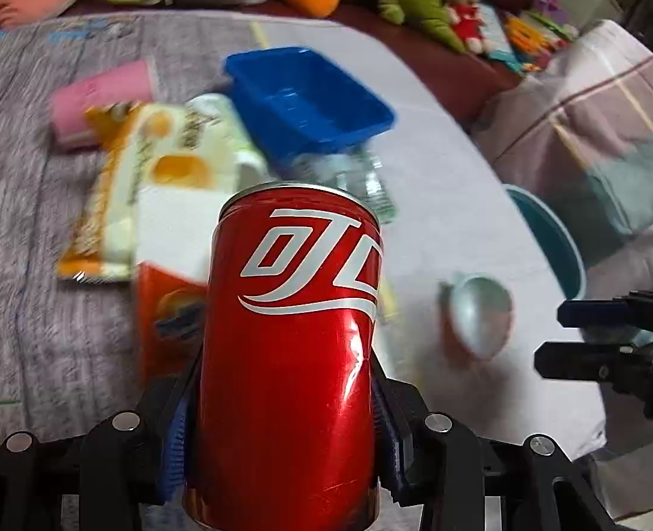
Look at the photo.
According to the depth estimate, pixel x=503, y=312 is 10.6 inches from the camera.
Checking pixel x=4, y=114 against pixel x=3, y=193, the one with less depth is pixel x=3, y=193.
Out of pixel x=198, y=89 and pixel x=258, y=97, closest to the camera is pixel x=258, y=97.
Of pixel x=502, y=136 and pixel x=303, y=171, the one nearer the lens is pixel x=303, y=171.
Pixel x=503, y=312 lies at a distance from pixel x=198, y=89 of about 14.1 inches.
